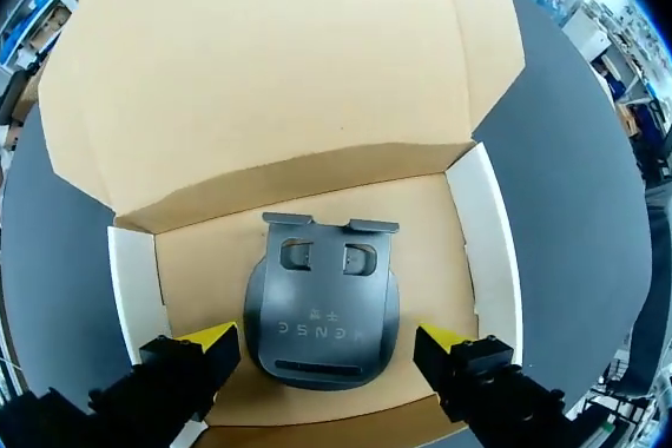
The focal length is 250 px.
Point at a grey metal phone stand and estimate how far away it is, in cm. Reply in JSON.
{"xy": [322, 304], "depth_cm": 10.8}
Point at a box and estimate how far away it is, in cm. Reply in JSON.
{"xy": [231, 104], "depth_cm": 8.2}
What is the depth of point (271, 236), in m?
0.113
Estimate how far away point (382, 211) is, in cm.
13.2
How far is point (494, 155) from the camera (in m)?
0.137
